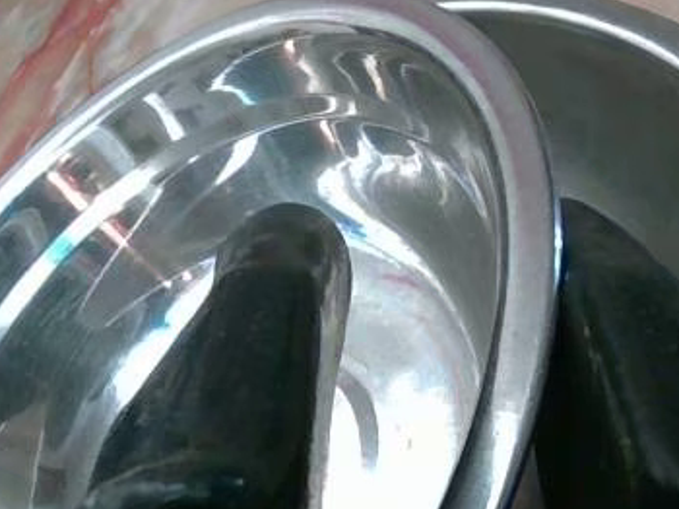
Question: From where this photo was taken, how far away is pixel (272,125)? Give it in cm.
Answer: 15.5 cm.

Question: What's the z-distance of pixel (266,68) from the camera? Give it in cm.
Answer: 14.8 cm.

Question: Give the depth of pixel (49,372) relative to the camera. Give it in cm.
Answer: 17.0 cm.

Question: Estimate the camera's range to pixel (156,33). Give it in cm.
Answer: 32.7 cm.

